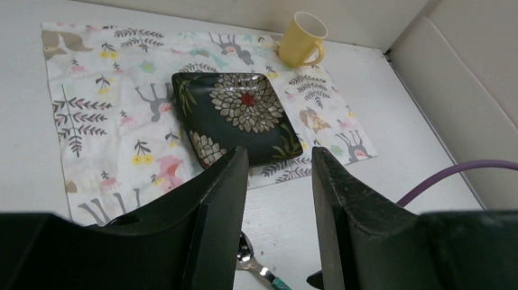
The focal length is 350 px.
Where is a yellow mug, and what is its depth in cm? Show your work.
Pixel: (303, 37)
Opposite edges: (292, 67), (317, 18)
Span in pixels = sqrt((317 - 292)^2 + (67 - 18)^2) = 55 px
Real span ≈ 11.8 cm
Depth = focal length * real span / span in pixels = 350 * 11.8 / 55 = 75.1 cm
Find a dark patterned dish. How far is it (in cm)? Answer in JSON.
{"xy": [227, 109], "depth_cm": 61.1}
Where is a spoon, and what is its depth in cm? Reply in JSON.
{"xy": [247, 262], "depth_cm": 46.1}
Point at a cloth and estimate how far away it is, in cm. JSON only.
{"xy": [127, 153], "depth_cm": 48.3}
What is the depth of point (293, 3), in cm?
79.6
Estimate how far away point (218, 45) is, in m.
0.712
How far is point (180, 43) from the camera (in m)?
0.663
